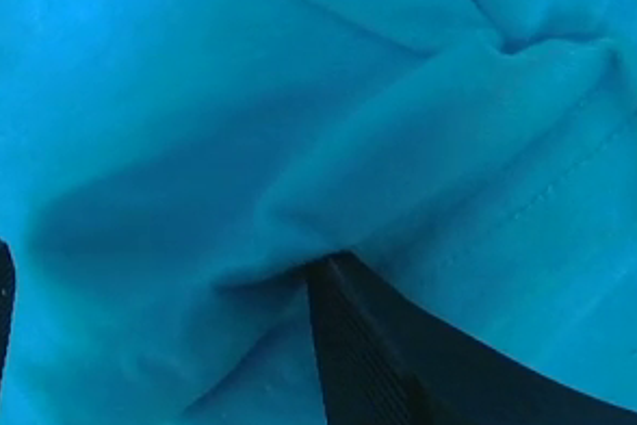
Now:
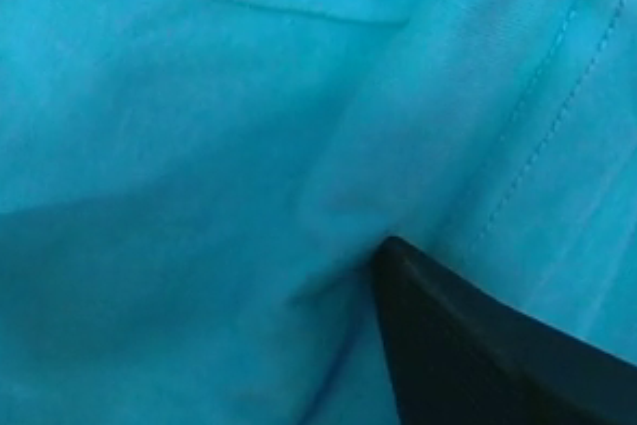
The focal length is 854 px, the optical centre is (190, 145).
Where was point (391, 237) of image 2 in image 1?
moved
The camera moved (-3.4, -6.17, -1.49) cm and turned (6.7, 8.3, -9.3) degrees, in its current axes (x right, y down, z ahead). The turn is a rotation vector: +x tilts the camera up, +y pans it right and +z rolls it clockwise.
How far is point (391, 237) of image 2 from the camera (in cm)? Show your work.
In image 1: it moved, so can't triangulate
Depth by eye ≈ 14.4 cm
